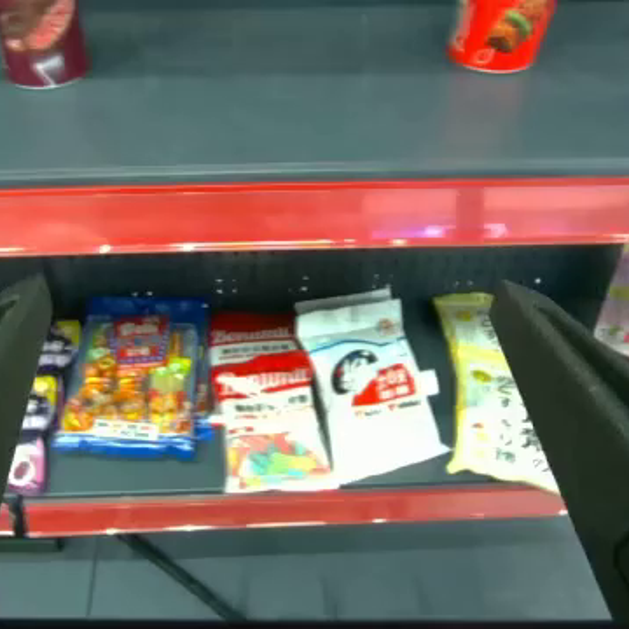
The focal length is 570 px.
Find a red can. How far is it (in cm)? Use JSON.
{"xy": [502, 25], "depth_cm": 40.9}
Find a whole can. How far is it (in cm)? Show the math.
Pixel: (25, 44)
Edges: (0, 48), (80, 32)
Size in the image = √((80 - 0)² + (48 - 32)²) = 82 px
Actual size ≈ 6.0 cm
Distance = focal length · actual size / size in the image = 570 · 6.0 / 82 = 41.7 cm
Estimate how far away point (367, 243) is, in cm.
34.5
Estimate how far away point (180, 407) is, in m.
0.66
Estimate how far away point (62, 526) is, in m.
0.62
